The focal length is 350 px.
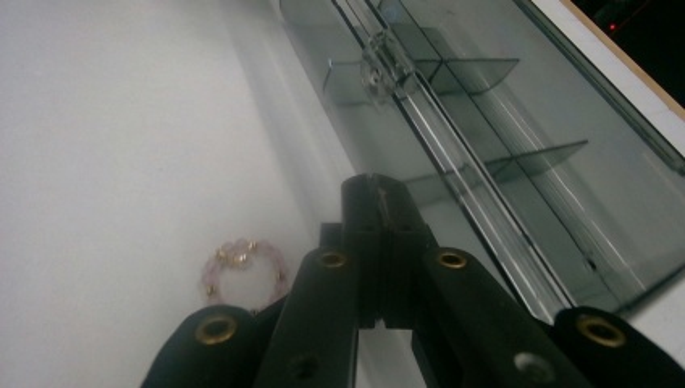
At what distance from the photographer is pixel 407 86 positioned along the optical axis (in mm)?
109

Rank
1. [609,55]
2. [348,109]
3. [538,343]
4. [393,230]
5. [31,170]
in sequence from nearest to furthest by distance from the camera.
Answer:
[538,343]
[393,230]
[31,170]
[348,109]
[609,55]

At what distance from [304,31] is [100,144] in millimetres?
119

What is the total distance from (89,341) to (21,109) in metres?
0.084

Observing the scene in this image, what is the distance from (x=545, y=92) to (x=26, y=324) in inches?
9.07

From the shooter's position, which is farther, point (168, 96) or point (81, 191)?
point (168, 96)

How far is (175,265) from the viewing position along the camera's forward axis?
4.19 inches

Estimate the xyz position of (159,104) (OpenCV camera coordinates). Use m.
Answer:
(-0.071, -0.035, 0.136)

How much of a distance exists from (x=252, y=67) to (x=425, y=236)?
0.126m

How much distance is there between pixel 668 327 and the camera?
15.9cm

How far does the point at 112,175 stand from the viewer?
0.379 ft

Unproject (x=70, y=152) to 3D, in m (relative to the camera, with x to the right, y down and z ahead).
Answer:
(-0.090, -0.014, 0.115)

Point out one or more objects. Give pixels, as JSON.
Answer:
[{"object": "clear latch", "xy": [380, 68]}, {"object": "bracelet", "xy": [241, 272]}]

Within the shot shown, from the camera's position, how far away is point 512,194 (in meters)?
0.171

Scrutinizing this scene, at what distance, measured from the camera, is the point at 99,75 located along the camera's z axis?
0.135 metres

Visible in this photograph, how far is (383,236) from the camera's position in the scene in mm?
79

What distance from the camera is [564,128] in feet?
0.598

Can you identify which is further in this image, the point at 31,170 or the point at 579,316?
the point at 31,170
